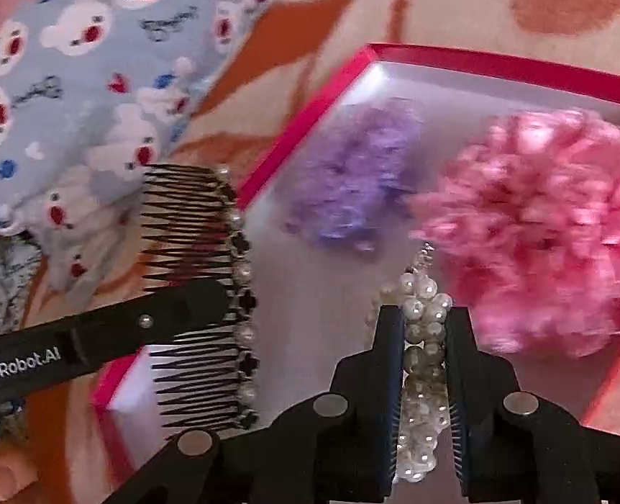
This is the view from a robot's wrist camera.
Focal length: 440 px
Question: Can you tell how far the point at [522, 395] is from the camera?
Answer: Maybe 3.0 in.

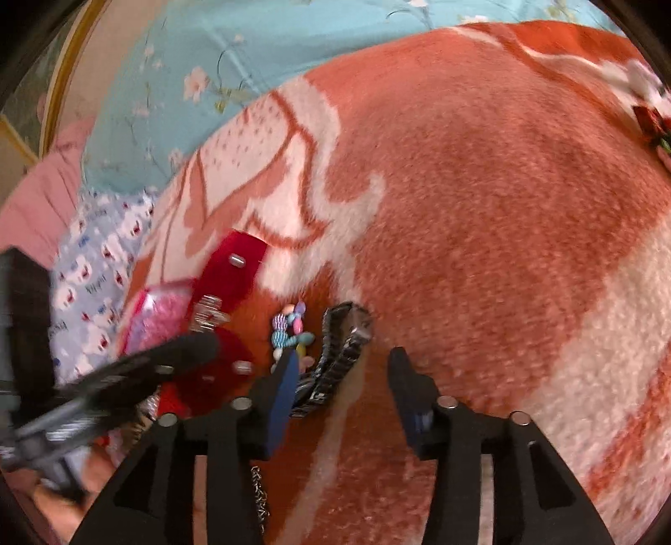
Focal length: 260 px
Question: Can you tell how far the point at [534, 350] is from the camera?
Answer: Maybe 3.1 in.

